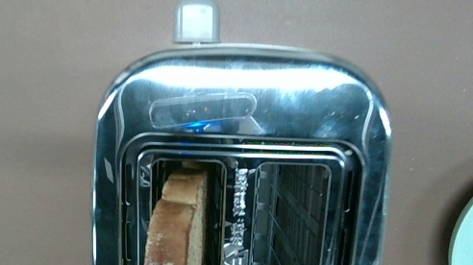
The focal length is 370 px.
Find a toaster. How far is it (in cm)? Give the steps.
Pixel: (287, 127)
Opposite edges: (93, 179), (385, 221)
Size in pixels = sqrt((385 - 93)**2 + (221 - 179)**2) = 295 px
Actual size ~ 14.9 cm
Distance = focal length * actual size / size in pixels = 370 * 14.9 / 295 = 18.7 cm
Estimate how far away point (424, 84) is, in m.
0.351
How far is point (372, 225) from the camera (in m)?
0.188
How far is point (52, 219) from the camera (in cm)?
38.4
